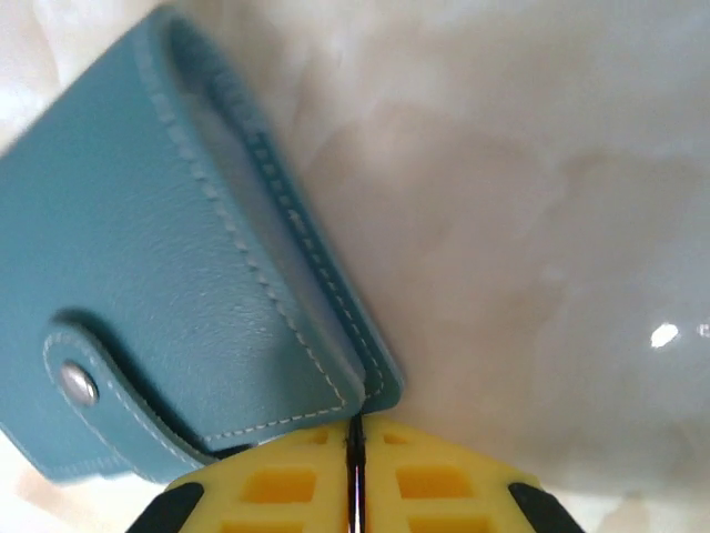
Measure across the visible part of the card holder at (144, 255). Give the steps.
True size: about 6.8 cm
Edges: (46, 112), (226, 449)
Apparent size = sqrt((226 - 46)^2 + (449 - 112)^2) = 382 px
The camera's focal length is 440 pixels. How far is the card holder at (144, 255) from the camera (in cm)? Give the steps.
Depth = focal length * true size / apparent size = 440 * 6.8 / 382 = 7.8 cm
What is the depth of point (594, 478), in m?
0.083
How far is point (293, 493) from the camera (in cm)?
7.1
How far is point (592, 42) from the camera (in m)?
0.061
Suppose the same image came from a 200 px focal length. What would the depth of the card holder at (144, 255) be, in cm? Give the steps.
Depth = focal length * true size / apparent size = 200 * 6.8 / 382 = 3.6 cm
